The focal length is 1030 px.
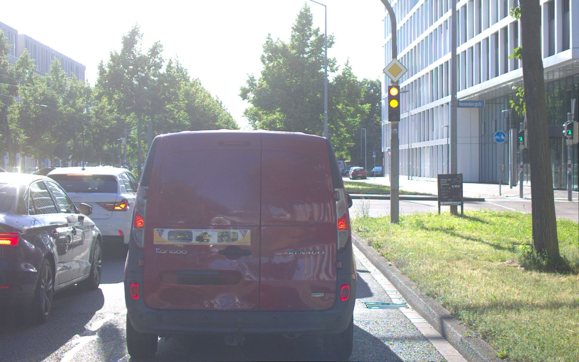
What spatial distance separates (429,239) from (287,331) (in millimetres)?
11357

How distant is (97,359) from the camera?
8.03 m

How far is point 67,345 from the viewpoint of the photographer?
28.3 ft

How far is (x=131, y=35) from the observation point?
69.3 meters

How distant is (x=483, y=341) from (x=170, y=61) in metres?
61.0

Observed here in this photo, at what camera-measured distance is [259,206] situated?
747 centimetres

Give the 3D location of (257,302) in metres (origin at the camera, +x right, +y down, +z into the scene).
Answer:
(-0.21, 0.89, 7.42)

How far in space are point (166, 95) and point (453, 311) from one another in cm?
5939

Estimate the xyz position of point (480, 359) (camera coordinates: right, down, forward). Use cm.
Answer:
(150, 140, 801)

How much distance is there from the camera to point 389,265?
48.9 feet

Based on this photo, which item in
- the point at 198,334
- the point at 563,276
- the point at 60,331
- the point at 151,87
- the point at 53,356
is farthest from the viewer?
the point at 151,87

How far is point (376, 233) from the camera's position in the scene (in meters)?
20.5

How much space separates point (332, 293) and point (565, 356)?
1778 millimetres

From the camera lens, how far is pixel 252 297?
7450 millimetres

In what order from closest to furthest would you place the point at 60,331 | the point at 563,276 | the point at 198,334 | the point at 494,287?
the point at 198,334 < the point at 60,331 < the point at 494,287 < the point at 563,276

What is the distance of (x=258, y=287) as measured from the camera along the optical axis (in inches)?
292

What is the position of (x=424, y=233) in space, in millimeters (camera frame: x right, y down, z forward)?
(2641, 1081, 19976)

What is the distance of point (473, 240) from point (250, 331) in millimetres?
11850

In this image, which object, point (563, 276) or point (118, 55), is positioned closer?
point (563, 276)

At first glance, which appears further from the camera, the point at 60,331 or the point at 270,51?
the point at 270,51

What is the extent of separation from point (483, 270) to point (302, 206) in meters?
6.55

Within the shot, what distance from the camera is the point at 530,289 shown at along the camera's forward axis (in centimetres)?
1152

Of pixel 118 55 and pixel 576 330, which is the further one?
pixel 118 55
